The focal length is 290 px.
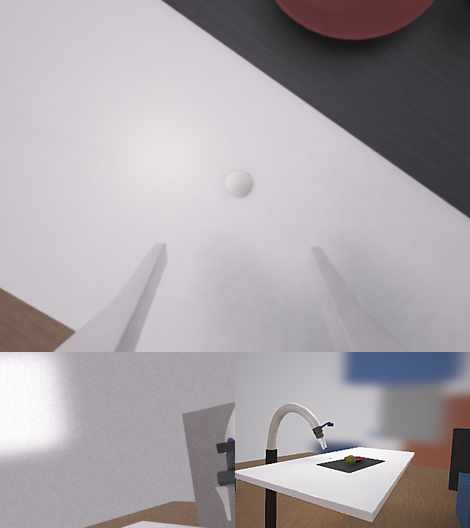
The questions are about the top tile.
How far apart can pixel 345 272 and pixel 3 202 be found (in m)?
0.295

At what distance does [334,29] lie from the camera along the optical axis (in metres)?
0.222

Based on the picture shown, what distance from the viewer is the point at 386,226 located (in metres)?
0.233

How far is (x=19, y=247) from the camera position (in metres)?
0.245

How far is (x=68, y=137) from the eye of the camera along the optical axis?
0.249 metres

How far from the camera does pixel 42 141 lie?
24.9cm

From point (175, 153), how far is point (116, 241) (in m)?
0.089

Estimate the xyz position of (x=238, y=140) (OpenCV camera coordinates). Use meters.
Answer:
(0.003, -0.030, 0.242)

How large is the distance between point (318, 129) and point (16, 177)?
0.262 m

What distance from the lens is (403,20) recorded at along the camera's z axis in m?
0.217

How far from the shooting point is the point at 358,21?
0.231m

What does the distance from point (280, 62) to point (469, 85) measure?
0.154m

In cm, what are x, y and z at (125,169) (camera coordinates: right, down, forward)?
(-9.3, -0.5, 24.5)

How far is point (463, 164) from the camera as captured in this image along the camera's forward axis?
0.757ft

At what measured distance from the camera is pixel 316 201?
0.776ft

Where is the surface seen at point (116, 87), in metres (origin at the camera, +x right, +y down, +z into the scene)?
(-0.103, -0.077, 0.249)
